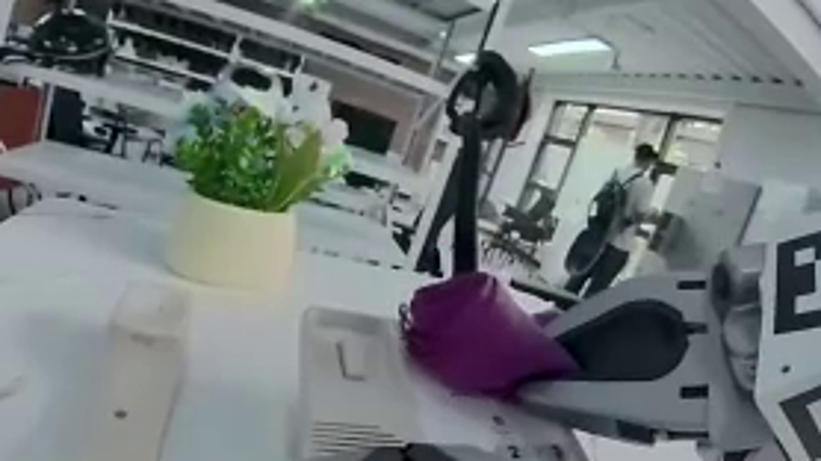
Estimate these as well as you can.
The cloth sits 0.23 m from the camera.
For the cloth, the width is 0.08 m.
